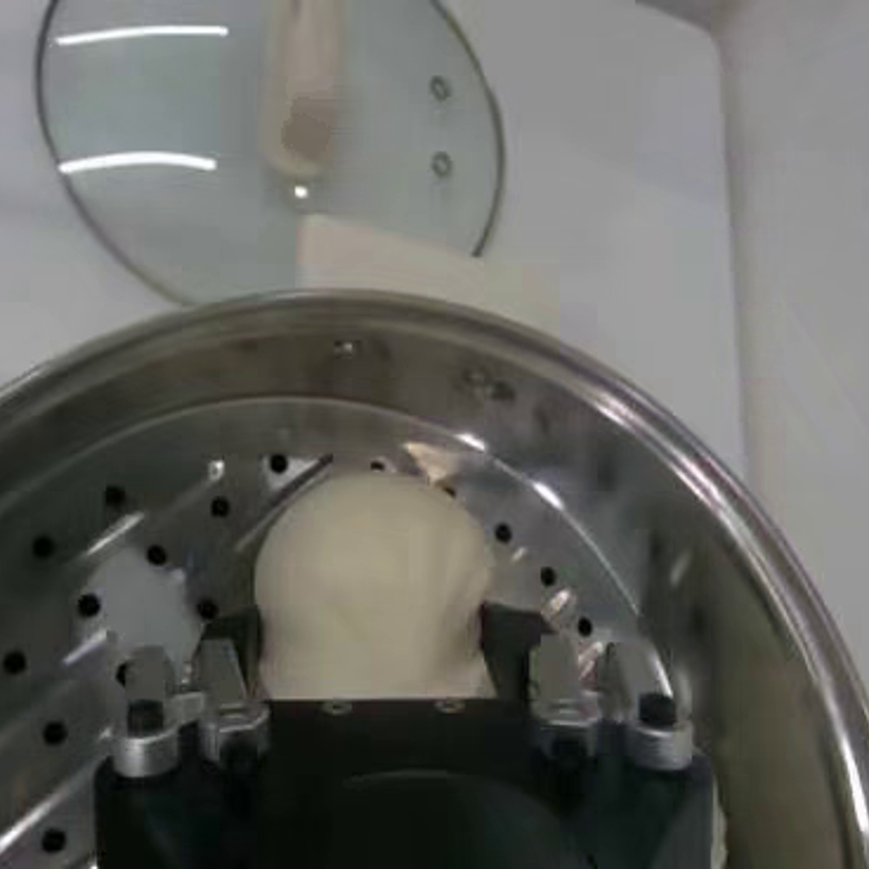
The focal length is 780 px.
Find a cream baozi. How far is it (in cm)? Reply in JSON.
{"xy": [369, 565], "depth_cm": 22.7}
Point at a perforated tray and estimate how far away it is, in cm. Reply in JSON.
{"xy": [53, 683], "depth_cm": 22.4}
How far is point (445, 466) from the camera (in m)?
0.275
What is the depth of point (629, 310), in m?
0.513
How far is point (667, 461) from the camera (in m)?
0.226
